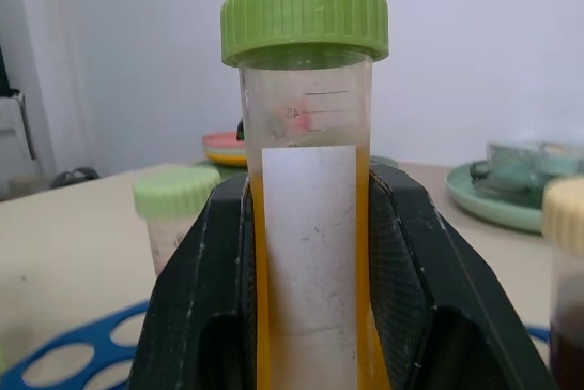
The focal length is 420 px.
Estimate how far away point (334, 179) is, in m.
0.08
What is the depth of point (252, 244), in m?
0.08
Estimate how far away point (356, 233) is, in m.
0.08
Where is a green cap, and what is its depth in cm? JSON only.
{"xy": [297, 10], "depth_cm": 7.1}
